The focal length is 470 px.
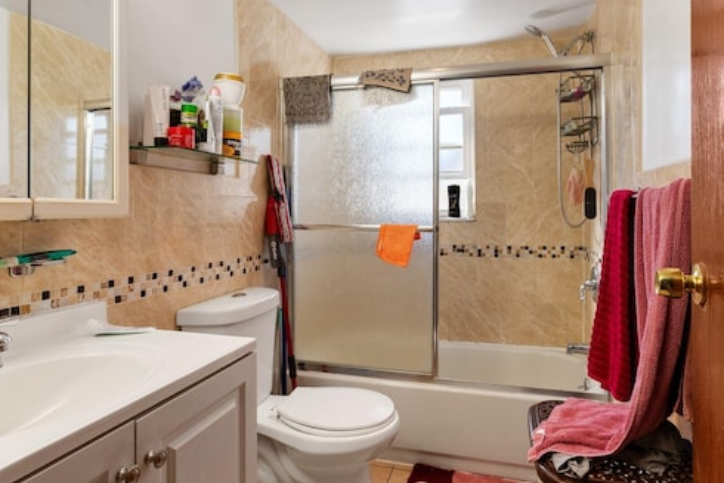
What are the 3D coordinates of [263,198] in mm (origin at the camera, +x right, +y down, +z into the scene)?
(-488, -217, 2316)

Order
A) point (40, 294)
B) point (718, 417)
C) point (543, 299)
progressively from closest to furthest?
1. point (718, 417)
2. point (40, 294)
3. point (543, 299)

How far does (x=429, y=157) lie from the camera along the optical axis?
2.26 metres

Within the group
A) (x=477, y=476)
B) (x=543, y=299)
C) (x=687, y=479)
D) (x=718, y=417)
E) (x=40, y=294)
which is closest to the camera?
(x=718, y=417)

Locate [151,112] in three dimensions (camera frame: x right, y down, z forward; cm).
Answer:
(-66, -41, 146)

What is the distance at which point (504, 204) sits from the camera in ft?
9.50

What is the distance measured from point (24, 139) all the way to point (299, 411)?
120 centimetres

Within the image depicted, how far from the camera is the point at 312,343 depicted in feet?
8.26

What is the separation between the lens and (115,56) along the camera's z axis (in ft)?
4.28

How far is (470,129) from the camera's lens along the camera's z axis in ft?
9.60

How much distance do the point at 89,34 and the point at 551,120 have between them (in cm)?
244

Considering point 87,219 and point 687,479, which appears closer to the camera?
point 687,479

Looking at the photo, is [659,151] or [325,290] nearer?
[659,151]

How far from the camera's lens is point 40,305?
48.8 inches

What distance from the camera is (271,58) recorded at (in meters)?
2.38

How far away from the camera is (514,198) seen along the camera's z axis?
113 inches

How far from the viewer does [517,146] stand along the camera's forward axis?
9.35 ft

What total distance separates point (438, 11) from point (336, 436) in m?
2.11

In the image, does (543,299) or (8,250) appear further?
(543,299)

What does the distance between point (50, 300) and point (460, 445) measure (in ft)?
5.82

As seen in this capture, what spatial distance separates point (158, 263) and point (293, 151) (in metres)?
1.07

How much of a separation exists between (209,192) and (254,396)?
938 mm

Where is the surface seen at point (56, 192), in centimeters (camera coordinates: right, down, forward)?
(-77, -12, 117)
